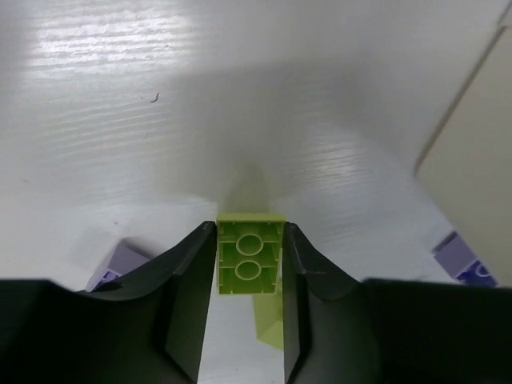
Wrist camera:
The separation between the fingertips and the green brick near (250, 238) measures 0.5 cm.
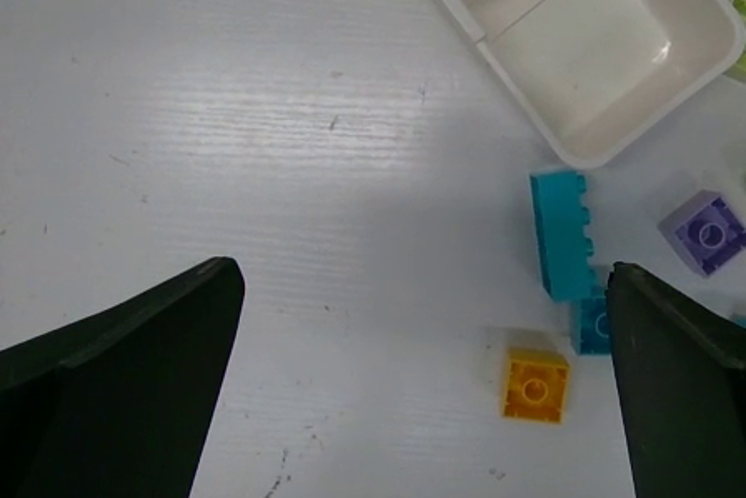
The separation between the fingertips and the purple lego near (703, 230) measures 22.7 cm.
